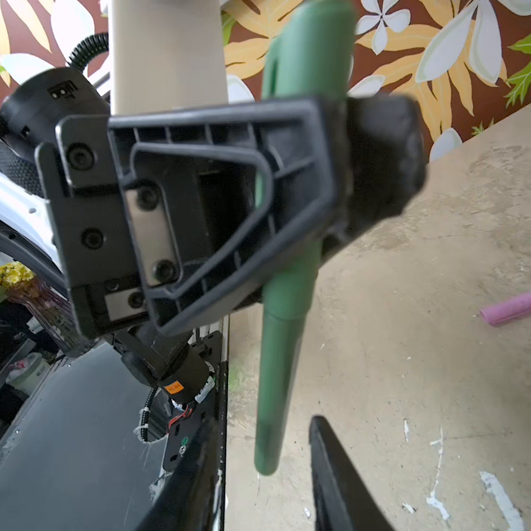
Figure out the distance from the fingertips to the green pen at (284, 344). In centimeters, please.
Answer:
3.6
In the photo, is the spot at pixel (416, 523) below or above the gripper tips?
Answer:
below
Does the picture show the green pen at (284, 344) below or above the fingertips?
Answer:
above
